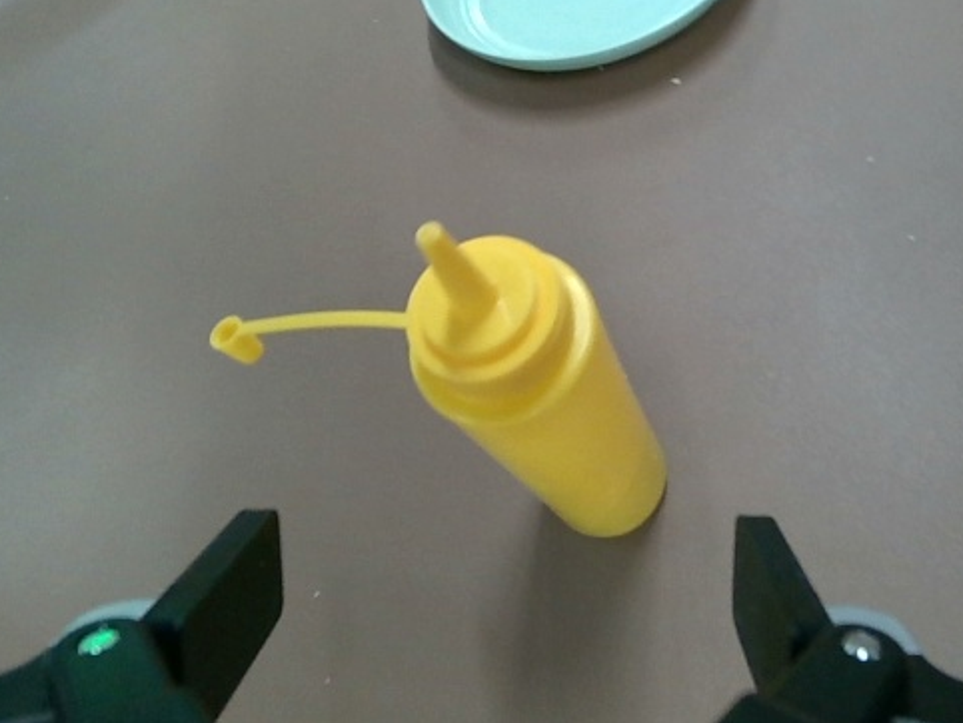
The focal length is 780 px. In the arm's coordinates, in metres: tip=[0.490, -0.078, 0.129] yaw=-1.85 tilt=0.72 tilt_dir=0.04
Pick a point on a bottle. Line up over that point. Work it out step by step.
Bottle: pixel (530, 406)
Where the gripper would land: (634, 610)
Gap right in the image ≈ 0.003 m
Gap up in the image ≈ 0.027 m
Image right, in the arm's axes = (cos(yaw), sin(yaw)) = (cos(-1.85), sin(-1.85)) = (-0.276, -0.961)
Image up, in the arm's axes = (-sin(yaw), cos(yaw)) = (0.961, -0.276)
Move = gap right × image right + gap up × image up = 0.003 × (-0.276, -0.961) + 0.027 × (0.961, -0.276) = (0.025, -0.010) m
Goal = tip + move = (0.490, -0.078) + (0.025, -0.010) = (0.515, -0.088) m
Distance to move = √(0.025² + (-0.010)²) = 0.027 m
Lined up already (within 0.02 m)? 0.027 ≥ 0.02, so no
